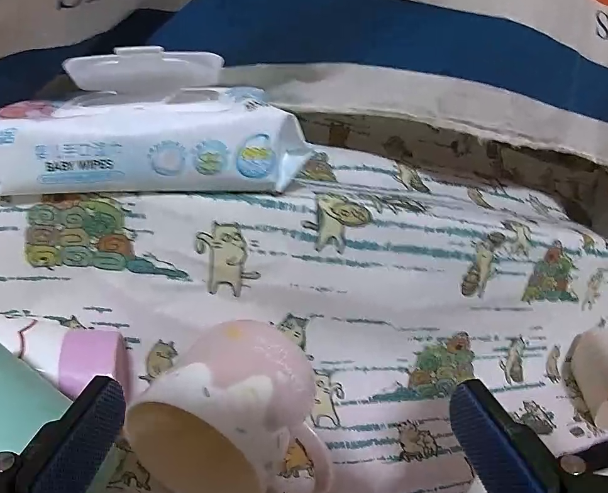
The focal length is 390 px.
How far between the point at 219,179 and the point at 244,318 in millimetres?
99

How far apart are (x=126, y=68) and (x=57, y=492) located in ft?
0.759

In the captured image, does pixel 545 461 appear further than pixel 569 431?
No

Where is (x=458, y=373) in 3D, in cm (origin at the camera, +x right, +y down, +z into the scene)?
(14.5, 11.7, 32.7)

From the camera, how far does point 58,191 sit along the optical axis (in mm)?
196

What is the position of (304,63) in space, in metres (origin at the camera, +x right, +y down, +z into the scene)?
(0.001, -0.149, 0.289)

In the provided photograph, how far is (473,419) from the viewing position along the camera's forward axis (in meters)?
0.092

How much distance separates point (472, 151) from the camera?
17.24 inches

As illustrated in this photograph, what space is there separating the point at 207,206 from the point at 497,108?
0.827ft

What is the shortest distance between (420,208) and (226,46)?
0.630 feet

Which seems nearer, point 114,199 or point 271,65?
point 114,199

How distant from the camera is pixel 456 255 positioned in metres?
0.281

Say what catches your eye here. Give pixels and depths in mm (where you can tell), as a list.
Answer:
- cat-print tablecloth (349, 250): 259 mm
- pink mug (236, 414): 159 mm
- lilac band (66, 351)

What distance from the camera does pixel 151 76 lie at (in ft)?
0.728

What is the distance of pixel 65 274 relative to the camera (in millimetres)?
221

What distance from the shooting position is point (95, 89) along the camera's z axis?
0.743 feet

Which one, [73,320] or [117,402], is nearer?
[117,402]

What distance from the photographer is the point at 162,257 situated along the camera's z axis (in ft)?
0.766
